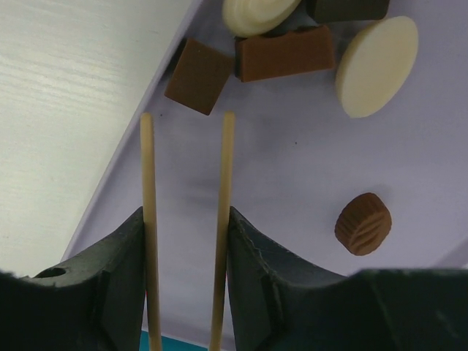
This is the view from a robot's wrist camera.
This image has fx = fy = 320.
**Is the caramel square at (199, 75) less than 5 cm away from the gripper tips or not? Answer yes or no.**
no

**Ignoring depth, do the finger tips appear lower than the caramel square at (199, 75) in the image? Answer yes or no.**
yes

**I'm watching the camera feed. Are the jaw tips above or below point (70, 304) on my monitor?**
above

